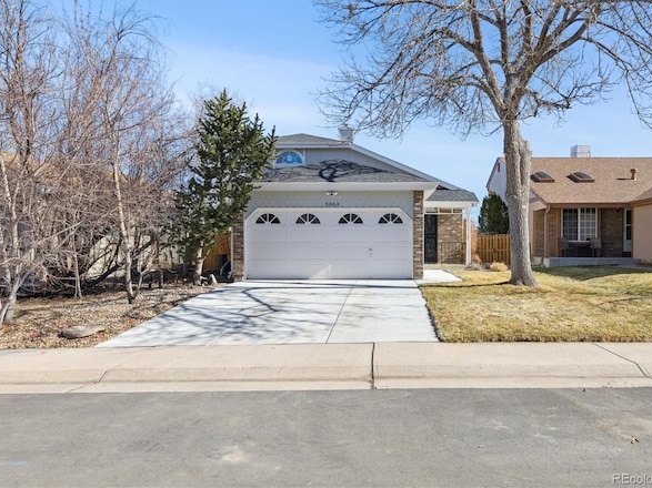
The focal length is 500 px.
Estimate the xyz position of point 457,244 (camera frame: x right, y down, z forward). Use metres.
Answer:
(5.71, 0.03, 21.58)

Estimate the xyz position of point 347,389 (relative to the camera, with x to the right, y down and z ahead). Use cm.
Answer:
(25, 171, 581)

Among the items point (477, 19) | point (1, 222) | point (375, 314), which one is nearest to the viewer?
point (1, 222)

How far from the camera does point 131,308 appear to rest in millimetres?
11001

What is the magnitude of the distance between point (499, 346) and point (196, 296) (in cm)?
795

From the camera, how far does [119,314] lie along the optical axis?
10438 millimetres

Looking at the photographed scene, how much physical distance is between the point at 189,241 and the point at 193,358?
283 inches

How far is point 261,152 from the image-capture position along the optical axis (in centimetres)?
1410

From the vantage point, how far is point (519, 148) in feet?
43.0

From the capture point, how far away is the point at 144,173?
42.5ft

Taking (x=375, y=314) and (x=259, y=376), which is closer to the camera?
(x=259, y=376)

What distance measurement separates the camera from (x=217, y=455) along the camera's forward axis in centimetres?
409

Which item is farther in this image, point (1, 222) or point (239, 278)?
point (239, 278)

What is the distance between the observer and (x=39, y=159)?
29.2ft

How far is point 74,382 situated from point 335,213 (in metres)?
10.4

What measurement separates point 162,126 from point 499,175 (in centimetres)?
2132

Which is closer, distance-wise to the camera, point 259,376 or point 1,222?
point 259,376

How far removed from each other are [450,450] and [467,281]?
36.9ft

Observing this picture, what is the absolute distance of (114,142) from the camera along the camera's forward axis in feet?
35.2

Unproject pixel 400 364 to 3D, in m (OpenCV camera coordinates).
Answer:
(0.97, 1.58, 6.48)

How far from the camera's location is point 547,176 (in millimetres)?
23987

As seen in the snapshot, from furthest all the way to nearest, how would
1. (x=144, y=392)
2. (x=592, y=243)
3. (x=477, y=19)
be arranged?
(x=592, y=243)
(x=477, y=19)
(x=144, y=392)

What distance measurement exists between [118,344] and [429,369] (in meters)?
5.11
